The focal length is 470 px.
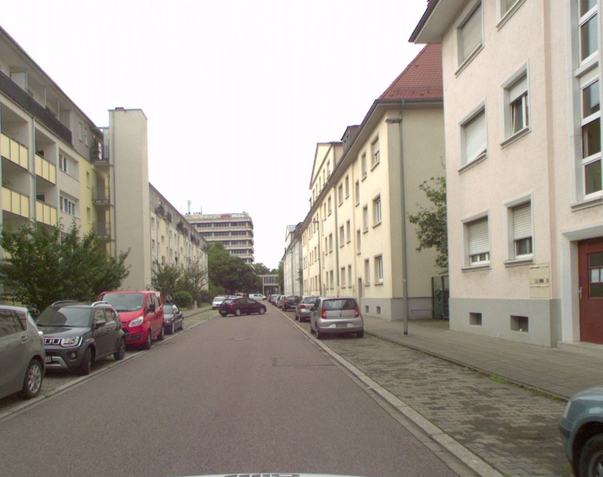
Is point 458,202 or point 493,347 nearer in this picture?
point 493,347

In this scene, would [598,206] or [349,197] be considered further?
[349,197]

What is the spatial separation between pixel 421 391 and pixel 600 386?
4045 millimetres

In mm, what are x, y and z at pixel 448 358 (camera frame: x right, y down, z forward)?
(3137, 2580, 10349)

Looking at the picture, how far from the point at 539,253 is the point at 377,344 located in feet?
16.3

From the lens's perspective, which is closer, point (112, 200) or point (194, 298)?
point (112, 200)

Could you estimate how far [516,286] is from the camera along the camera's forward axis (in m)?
12.4

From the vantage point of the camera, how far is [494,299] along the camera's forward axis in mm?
13393

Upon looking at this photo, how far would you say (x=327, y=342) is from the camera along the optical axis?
15.0 m

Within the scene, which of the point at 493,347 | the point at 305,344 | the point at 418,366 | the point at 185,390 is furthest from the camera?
the point at 305,344

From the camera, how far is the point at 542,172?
11.5 m

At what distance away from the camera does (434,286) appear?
22827mm

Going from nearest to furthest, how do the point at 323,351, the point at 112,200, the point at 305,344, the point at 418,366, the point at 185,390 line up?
the point at 185,390
the point at 418,366
the point at 323,351
the point at 305,344
the point at 112,200

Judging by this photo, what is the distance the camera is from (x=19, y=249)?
20301 millimetres

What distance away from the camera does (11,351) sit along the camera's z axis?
6837 mm

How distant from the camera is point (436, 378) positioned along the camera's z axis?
27.1 ft

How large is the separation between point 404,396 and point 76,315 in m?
9.34

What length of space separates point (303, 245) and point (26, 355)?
2391 inches

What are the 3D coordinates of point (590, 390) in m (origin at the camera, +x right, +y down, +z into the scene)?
(1.94, 1.03, 3.33)

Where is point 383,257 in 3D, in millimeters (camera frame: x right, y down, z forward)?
(3984, 1021, 24385)

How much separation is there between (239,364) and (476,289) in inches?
313

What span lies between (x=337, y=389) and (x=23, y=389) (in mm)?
5161

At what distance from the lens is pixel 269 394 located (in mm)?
6991
